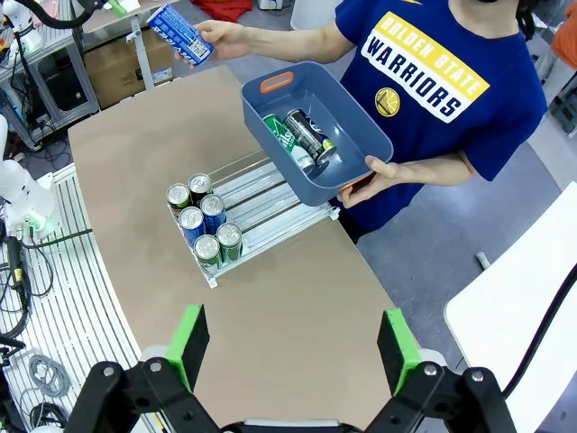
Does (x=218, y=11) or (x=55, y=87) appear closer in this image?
(x=55, y=87)

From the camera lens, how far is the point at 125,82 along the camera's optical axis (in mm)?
1836

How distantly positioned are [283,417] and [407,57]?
0.809 m

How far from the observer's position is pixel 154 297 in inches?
28.32

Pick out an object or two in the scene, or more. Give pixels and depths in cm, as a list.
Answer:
- table (297,299): 76.2 cm

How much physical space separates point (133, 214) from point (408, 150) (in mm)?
696

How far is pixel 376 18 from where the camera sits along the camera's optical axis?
55.9 centimetres

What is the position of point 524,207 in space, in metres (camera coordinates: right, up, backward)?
(1.920, 0.140, -2.134)

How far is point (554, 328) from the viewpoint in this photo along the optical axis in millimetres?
829

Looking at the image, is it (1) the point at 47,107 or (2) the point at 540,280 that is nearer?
(2) the point at 540,280

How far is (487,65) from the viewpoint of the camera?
0.458 meters

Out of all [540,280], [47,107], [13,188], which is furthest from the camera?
[47,107]

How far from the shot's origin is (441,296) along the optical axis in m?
1.763

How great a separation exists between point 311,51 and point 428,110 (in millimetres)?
309

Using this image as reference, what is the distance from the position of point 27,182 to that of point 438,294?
6.692ft

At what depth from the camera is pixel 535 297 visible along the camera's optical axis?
2.838ft

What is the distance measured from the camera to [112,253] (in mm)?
743

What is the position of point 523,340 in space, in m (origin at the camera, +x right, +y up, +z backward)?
(0.761, -0.374, -0.800)
